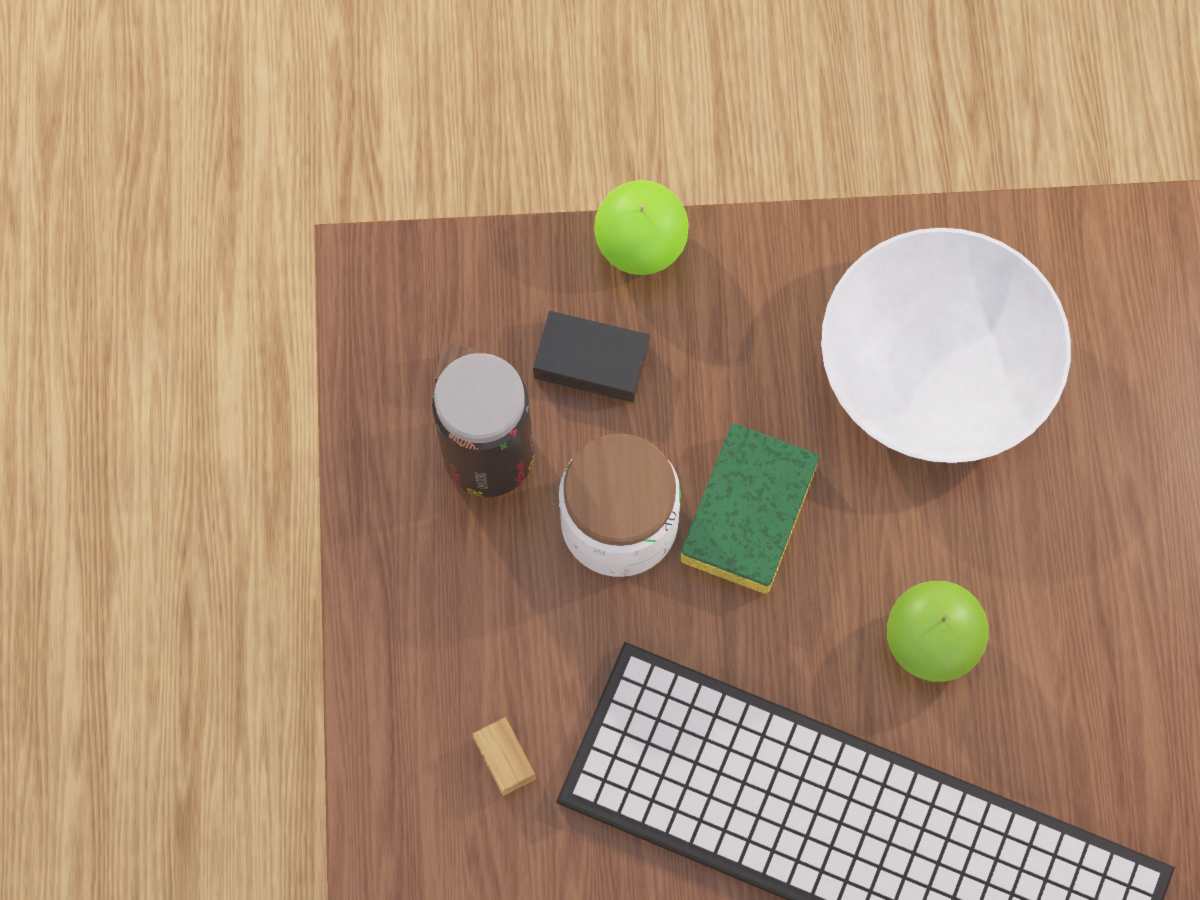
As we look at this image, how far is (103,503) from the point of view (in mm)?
2686

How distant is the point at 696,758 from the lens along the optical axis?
1864 mm

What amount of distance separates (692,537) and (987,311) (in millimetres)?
299

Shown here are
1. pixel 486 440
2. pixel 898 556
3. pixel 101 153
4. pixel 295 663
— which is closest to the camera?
pixel 486 440

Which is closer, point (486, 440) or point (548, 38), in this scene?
point (486, 440)

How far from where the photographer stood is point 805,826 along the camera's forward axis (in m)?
1.846

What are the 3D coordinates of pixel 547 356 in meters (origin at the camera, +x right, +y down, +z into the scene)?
(-0.040, -0.072, 1.946)

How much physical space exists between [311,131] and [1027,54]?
805mm

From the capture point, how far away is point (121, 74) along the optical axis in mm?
2835

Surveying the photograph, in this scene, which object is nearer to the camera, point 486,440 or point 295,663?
point 486,440

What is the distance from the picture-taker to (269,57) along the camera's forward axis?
2840mm

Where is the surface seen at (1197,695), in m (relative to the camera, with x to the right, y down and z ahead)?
(0.446, 0.183, 1.890)

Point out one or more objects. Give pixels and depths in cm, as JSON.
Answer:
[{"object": "jar", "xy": [483, 424], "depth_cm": 180.1}, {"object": "bowl", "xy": [946, 345], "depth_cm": 196.9}]

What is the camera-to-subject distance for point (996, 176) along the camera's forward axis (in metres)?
2.791

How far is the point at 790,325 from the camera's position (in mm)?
1979

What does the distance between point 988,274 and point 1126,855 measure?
1.492ft

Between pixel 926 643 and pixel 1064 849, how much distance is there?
0.181m

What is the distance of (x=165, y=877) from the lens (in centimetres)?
256.9
